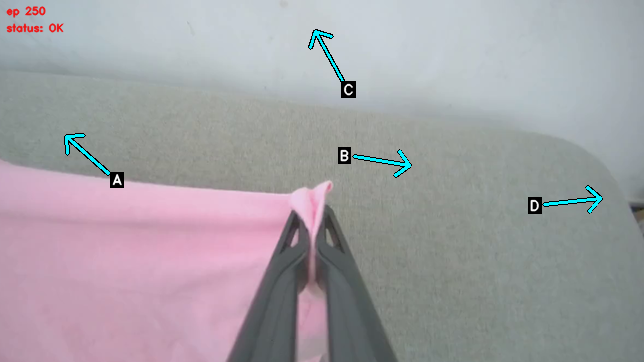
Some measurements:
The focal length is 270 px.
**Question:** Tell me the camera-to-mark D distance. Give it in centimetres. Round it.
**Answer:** 31 centimeters

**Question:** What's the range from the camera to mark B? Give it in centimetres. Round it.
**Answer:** 28 centimeters

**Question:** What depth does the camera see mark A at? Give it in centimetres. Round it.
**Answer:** 25 centimeters

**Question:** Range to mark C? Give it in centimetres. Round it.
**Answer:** 33 centimeters

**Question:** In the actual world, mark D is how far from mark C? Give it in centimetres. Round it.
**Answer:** 40 centimeters

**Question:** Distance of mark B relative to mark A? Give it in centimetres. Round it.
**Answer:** 35 centimeters

